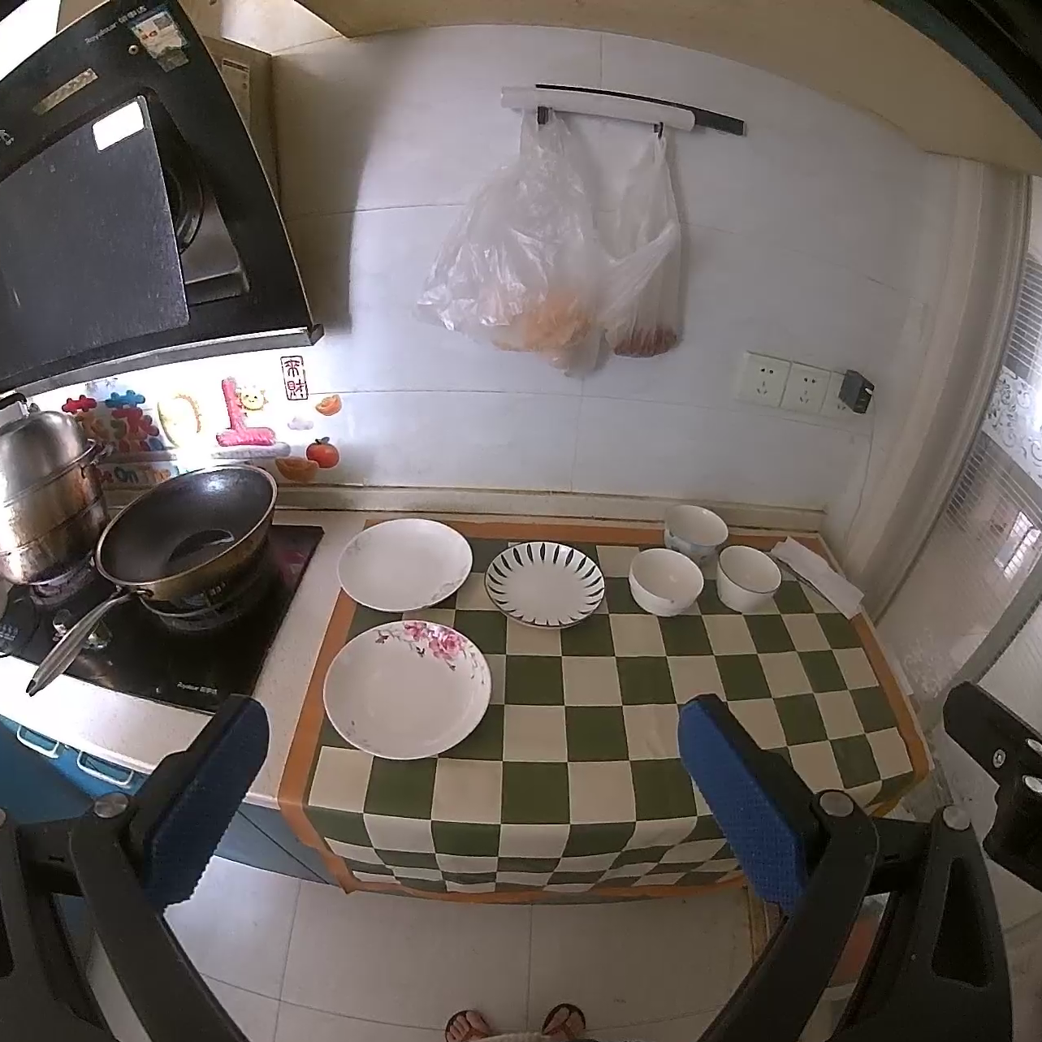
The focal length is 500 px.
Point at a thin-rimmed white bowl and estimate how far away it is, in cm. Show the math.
Position in the image: (408, 562)
Edges: (340, 580), (470, 548)
Size in the image = sqrt((470 - 340)^2 + (580 - 548)^2) = 134 px
Real size: about 21.1 cm
Distance = focal length * real size / size in the image = 500 * 21.1 / 134 = 78.7 cm
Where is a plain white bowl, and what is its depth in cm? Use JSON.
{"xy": [664, 577], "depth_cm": 73.5}
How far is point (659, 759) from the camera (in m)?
0.530
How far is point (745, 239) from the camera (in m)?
0.547
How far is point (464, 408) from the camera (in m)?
0.788
